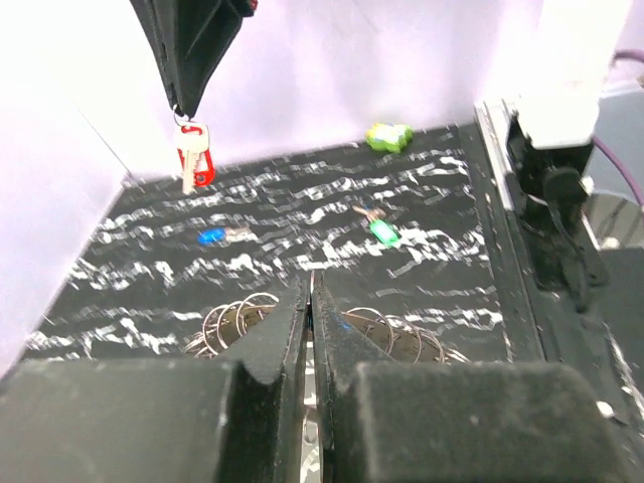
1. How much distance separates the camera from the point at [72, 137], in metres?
Looks like 0.765 m.
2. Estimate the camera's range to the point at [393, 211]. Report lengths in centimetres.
It's roughly 58.7 cm from the lens.
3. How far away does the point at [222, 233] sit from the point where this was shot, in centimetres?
Somewhere near 66.7 cm.
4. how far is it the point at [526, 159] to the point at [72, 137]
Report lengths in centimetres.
79.1 cm
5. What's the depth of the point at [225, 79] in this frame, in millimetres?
Estimated at 695 mm.
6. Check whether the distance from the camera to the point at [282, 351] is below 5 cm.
nope
